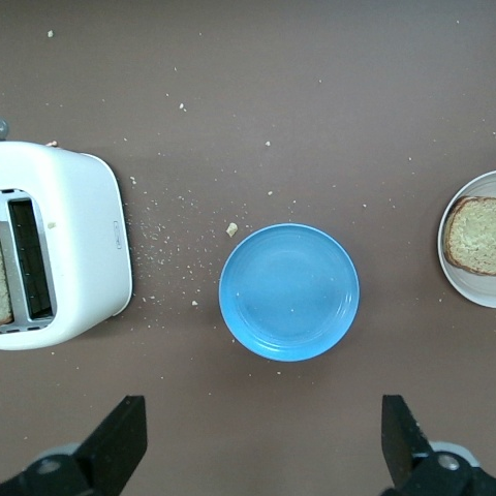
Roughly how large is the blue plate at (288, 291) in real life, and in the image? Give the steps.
Actual size ~ 19.9 cm
Edges: (219, 292), (359, 292)
Size in pixels = 359 - 219 = 140 px
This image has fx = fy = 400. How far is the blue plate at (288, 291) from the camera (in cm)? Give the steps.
Depth = focal length * actual size / size in pixels = 400 * 19.9 / 140 = 56.9 cm
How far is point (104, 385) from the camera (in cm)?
60.0
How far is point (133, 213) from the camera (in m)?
0.573
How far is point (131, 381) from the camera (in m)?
0.601
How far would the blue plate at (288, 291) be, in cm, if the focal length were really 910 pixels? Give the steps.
Depth = focal length * actual size / size in pixels = 910 * 19.9 / 140 = 129.3 cm
